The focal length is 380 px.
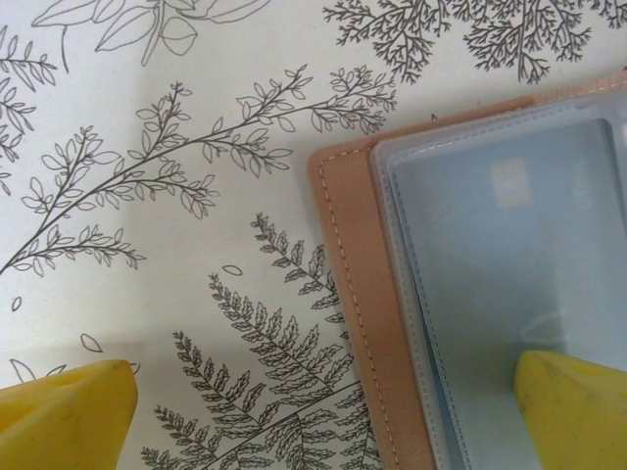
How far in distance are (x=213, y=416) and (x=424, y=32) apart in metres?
0.116

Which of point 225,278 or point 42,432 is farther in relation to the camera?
point 225,278

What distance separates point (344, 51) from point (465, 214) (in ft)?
0.173

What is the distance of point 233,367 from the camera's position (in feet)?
0.333

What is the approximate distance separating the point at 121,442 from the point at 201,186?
0.065m

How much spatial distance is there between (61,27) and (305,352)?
106 millimetres

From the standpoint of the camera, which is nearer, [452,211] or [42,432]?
[42,432]

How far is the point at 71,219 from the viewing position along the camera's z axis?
10.0 cm

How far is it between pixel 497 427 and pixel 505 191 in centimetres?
6.2

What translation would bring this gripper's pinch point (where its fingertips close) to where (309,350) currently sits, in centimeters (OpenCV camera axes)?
(-0.4, -0.4, 0.8)

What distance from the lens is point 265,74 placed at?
0.326 ft

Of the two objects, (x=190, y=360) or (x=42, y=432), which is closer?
(x=42, y=432)

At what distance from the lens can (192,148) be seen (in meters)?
0.100

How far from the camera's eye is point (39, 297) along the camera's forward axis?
3.96 inches

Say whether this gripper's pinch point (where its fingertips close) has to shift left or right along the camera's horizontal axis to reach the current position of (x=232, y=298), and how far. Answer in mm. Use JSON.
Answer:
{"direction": "left", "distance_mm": 24}

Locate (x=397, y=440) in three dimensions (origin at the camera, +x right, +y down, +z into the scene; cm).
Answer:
(2.2, 5.5, 10.2)

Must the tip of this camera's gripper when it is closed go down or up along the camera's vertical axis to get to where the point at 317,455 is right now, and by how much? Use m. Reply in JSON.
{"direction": "down", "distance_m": 0.025}

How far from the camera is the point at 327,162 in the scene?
9.9cm

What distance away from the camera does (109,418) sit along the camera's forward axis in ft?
0.279

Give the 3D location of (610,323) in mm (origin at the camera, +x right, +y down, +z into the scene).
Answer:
(77, 23, 99)

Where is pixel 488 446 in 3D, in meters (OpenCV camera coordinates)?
(0.046, 0.057, 0.102)

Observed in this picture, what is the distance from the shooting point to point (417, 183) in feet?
0.314

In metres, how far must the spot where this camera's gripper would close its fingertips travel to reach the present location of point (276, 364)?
0.015

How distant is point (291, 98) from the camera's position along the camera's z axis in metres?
0.100

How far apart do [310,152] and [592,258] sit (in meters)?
0.078
